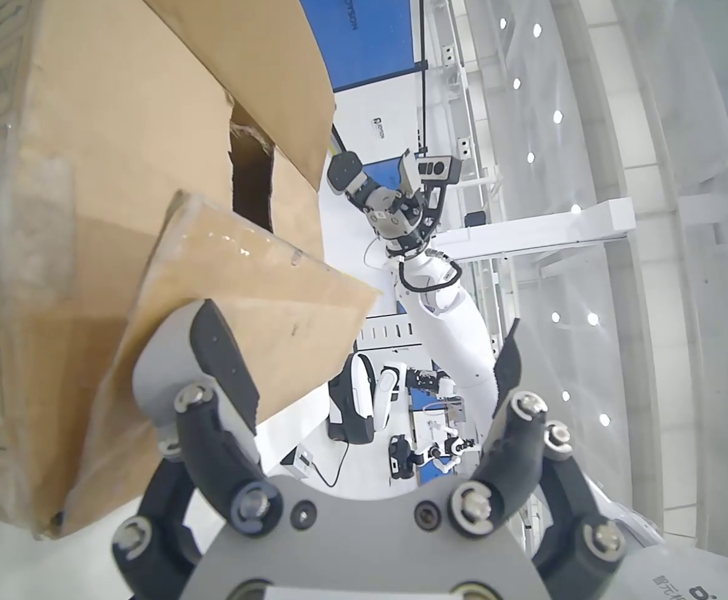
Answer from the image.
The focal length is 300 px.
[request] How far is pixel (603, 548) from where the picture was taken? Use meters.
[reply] 0.057
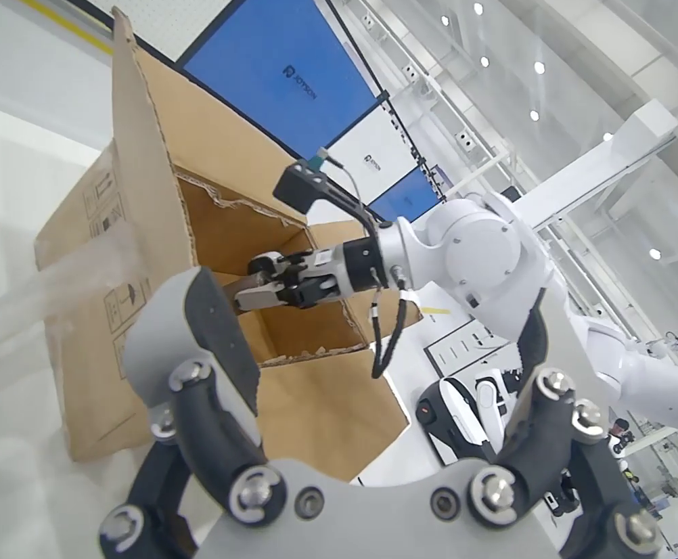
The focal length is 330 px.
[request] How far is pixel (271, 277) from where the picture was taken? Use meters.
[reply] 0.342
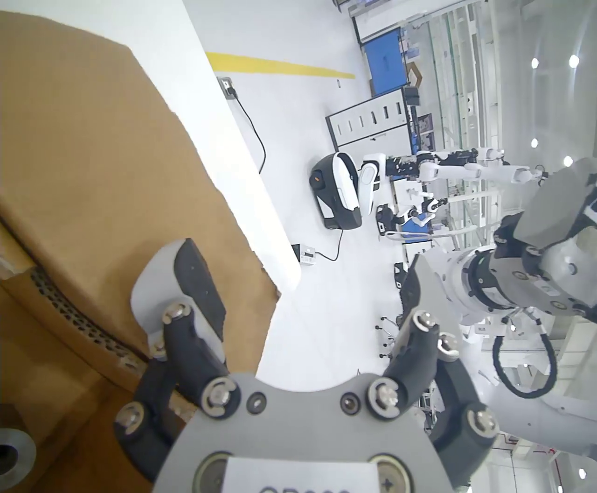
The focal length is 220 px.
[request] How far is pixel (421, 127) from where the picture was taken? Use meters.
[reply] 5.840
